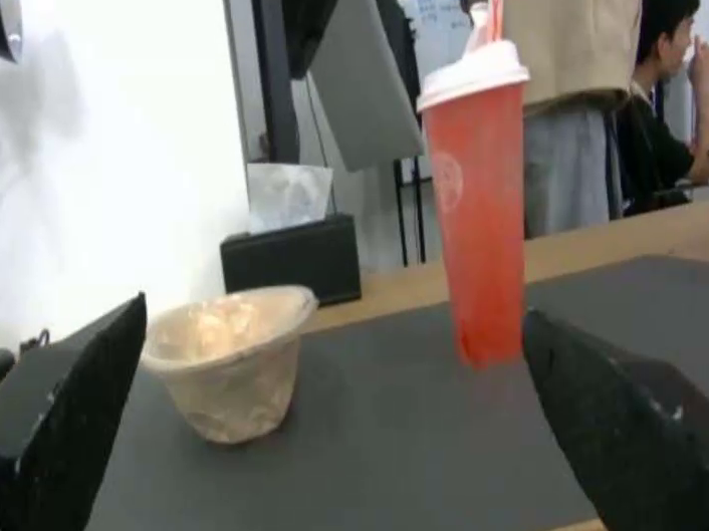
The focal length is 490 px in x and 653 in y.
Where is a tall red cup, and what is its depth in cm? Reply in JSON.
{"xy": [471, 101], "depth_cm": 36.5}
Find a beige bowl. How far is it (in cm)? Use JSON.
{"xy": [220, 377], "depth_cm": 33.0}
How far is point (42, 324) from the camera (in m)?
0.870
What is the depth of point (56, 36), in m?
0.802
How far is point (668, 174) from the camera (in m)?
1.785
